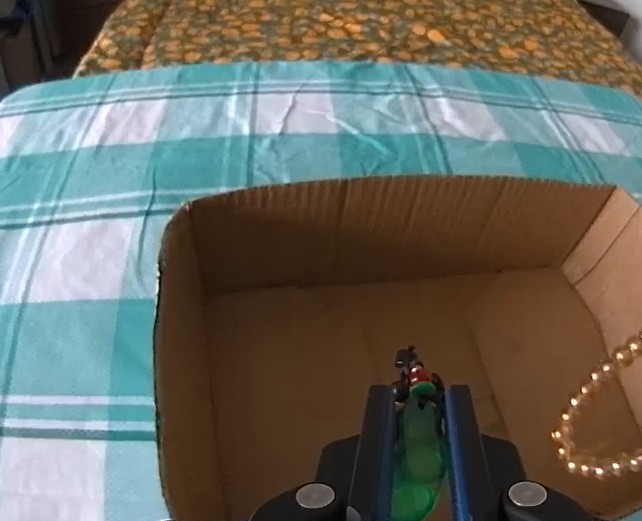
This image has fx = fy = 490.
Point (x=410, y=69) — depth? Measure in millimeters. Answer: The depth is 544 mm.
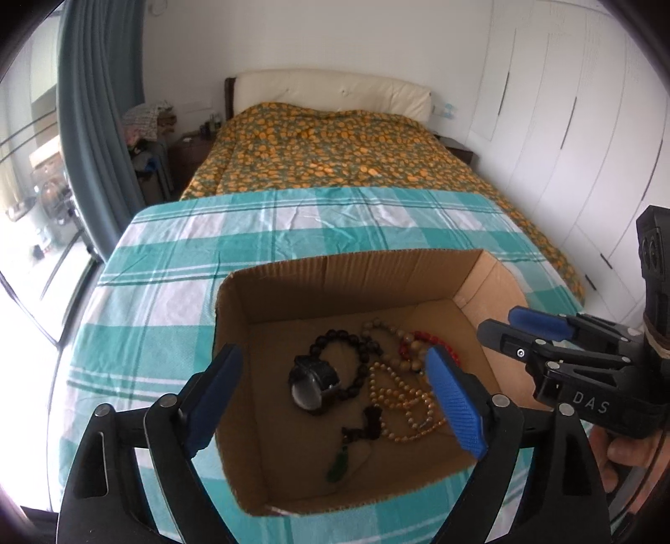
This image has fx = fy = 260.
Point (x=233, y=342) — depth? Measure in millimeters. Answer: The depth is 211 mm.
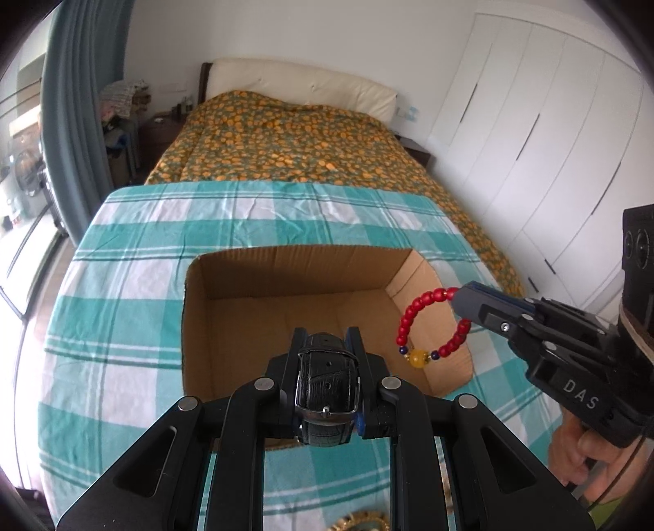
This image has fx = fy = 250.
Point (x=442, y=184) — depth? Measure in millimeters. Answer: The depth is 2346 mm.
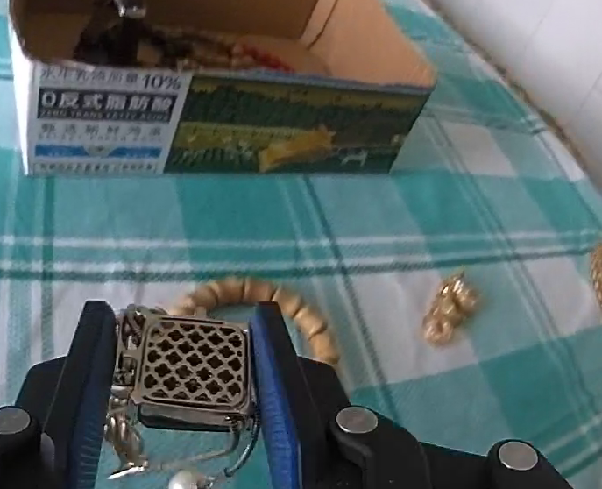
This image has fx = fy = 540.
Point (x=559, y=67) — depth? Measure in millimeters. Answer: The depth is 2036 mm.
